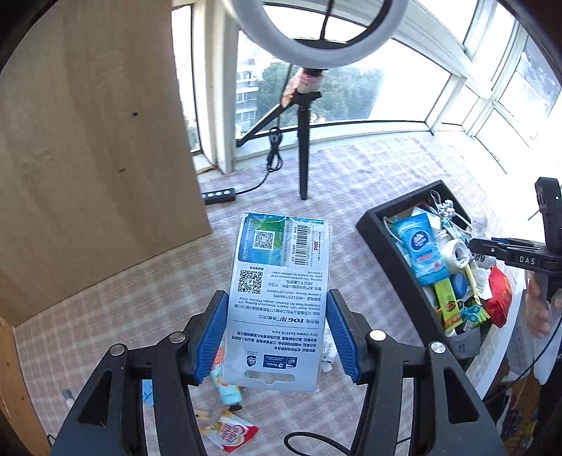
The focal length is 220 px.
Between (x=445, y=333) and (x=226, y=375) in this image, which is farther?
(x=445, y=333)

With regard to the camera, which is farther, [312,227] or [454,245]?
[454,245]

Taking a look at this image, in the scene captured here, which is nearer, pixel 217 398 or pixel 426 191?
pixel 217 398

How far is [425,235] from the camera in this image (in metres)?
0.303

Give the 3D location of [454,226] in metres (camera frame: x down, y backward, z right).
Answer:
(-0.021, -0.345, 0.373)

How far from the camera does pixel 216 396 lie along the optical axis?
0.687 ft

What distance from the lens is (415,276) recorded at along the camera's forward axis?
0.273 meters

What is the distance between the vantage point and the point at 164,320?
0.248 m

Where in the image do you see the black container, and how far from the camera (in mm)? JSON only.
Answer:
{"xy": [383, 239], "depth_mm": 306}

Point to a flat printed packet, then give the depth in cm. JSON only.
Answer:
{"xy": [281, 291], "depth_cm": 11.6}

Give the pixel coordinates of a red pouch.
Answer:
[499,298]

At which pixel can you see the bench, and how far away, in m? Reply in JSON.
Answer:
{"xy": [316, 175], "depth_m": 0.399}

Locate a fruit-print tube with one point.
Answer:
(228, 386)

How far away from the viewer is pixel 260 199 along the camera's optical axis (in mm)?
357

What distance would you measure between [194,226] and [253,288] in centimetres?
21.6

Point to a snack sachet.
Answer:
[228, 430]

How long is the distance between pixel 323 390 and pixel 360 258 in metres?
0.205

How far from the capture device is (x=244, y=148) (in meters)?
0.412

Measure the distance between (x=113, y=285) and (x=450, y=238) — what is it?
1.965ft

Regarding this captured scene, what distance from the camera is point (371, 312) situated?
0.923 ft

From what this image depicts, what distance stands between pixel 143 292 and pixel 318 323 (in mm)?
266

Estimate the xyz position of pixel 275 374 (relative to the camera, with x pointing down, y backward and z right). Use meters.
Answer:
(0.075, -0.100, -0.001)

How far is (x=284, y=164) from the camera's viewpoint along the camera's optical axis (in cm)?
40.5
